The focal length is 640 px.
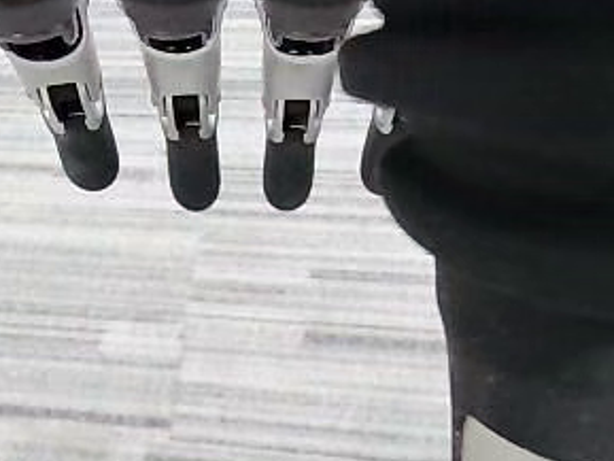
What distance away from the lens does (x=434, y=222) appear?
64mm

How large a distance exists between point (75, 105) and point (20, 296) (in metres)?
0.532

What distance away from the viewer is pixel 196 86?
0.165m

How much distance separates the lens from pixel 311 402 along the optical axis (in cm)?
56.4

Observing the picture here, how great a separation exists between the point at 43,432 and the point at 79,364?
0.072m

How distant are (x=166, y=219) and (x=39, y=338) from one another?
0.175 metres

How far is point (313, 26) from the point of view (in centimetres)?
13.8

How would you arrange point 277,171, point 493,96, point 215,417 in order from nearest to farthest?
point 493,96, point 277,171, point 215,417

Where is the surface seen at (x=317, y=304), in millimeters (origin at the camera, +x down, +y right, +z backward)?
(71, 10, -612)

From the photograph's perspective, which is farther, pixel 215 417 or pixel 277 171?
pixel 215 417

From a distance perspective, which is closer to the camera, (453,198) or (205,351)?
(453,198)

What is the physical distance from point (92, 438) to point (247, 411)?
0.484 feet

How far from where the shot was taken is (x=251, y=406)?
0.564 m

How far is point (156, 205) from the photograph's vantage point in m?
0.671

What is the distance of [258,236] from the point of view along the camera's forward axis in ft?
2.132

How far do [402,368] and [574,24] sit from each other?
0.550m

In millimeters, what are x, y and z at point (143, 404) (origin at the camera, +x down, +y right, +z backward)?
(160, -152, -569)

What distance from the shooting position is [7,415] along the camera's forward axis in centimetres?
56.9

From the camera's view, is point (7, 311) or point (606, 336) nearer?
point (606, 336)

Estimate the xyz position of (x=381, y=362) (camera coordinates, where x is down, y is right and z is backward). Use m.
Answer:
(0.120, 0.069, -0.581)

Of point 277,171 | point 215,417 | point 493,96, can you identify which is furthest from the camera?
point 215,417

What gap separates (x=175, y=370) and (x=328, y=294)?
0.536 ft

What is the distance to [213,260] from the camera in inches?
25.17
